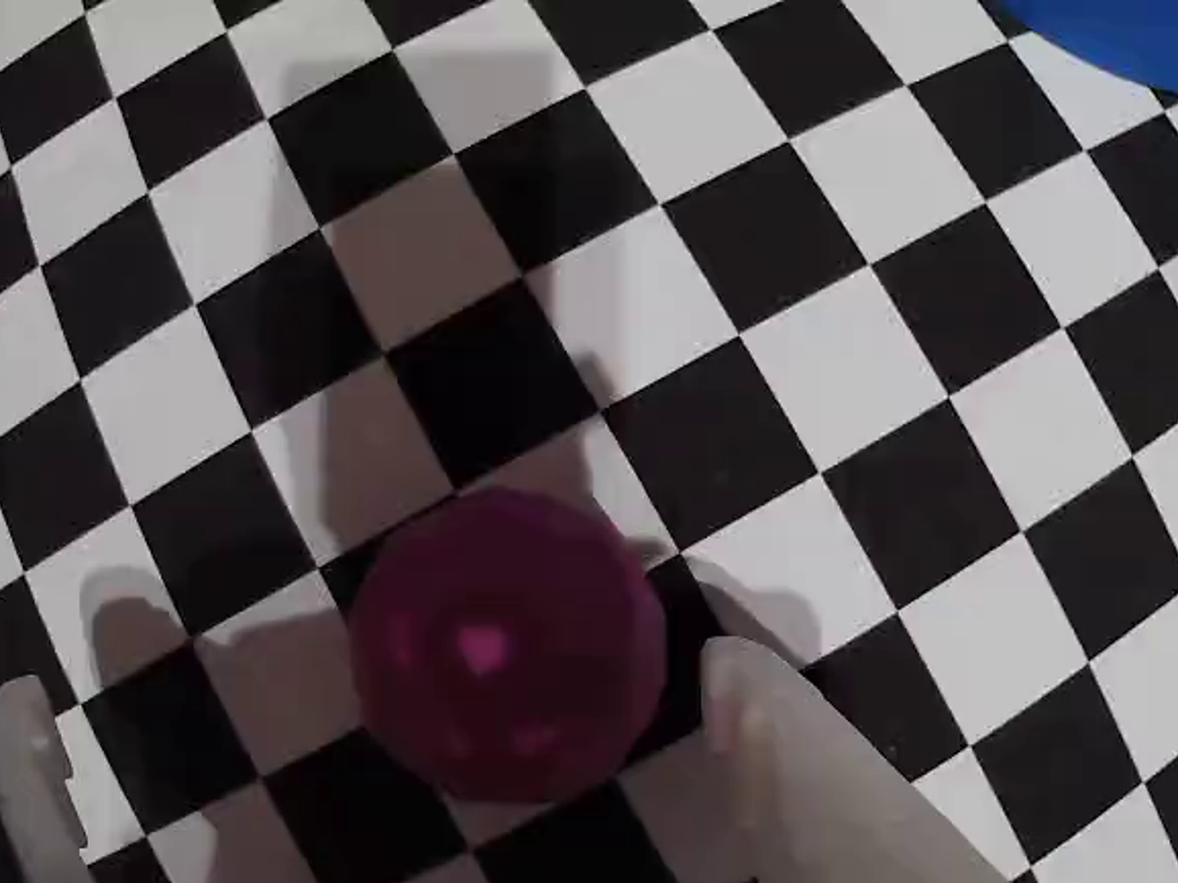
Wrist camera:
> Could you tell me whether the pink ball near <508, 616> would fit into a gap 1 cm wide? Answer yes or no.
No.
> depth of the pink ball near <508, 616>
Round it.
4 in.
